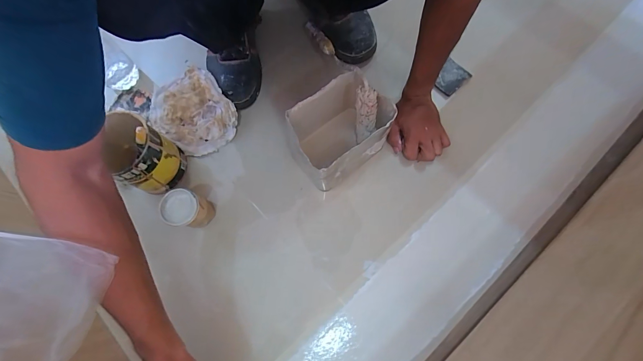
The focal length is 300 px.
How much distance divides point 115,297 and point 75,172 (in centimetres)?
14.2

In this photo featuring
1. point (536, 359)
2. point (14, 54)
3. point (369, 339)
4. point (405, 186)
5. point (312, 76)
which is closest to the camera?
point (14, 54)

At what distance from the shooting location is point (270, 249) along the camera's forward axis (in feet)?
1.740

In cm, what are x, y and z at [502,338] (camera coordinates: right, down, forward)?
(24.7, 21.5, 40.5)

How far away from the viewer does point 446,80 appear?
60.3 centimetres

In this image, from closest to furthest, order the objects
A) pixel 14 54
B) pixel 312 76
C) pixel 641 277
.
pixel 14 54
pixel 641 277
pixel 312 76

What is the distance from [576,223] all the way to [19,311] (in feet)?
2.460

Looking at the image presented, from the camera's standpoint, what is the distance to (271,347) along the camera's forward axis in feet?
1.561

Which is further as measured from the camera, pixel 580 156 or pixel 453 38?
pixel 580 156

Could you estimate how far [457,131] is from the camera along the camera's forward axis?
2.036ft

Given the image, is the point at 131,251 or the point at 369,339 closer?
the point at 131,251

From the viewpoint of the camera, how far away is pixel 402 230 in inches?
21.18

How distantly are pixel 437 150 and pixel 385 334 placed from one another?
1.105 ft

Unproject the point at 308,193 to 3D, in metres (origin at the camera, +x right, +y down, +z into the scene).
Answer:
(-0.025, 0.025, 0.559)

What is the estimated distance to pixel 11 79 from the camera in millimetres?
228

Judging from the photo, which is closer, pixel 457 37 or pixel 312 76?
pixel 457 37

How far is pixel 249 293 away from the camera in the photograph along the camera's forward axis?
51.1 cm

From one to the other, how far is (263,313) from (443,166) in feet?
1.379

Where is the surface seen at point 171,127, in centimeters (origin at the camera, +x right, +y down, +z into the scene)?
(-29.6, -10.4, 58.7)

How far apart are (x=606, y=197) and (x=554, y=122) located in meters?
0.216

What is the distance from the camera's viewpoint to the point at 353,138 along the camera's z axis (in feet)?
1.898

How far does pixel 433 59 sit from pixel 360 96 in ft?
0.436

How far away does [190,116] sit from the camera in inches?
22.90
